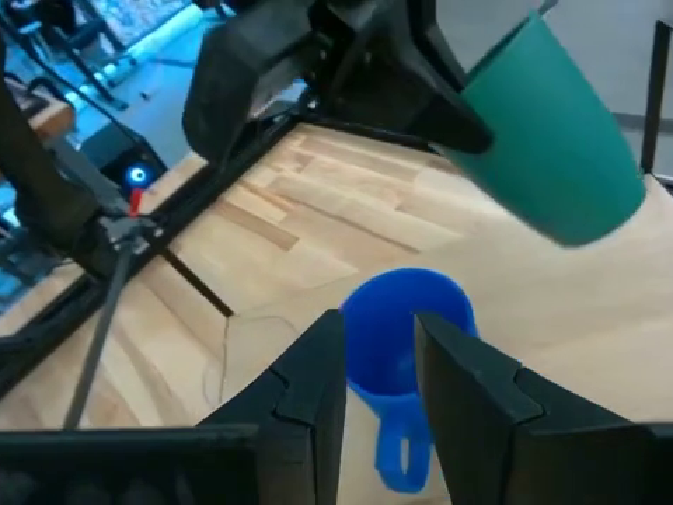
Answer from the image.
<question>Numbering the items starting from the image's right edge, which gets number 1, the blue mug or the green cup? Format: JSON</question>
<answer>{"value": "the green cup"}</answer>
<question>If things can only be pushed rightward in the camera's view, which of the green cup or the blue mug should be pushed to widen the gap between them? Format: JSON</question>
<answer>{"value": "the green cup"}</answer>
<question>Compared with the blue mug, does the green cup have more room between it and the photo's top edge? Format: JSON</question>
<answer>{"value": "no"}</answer>
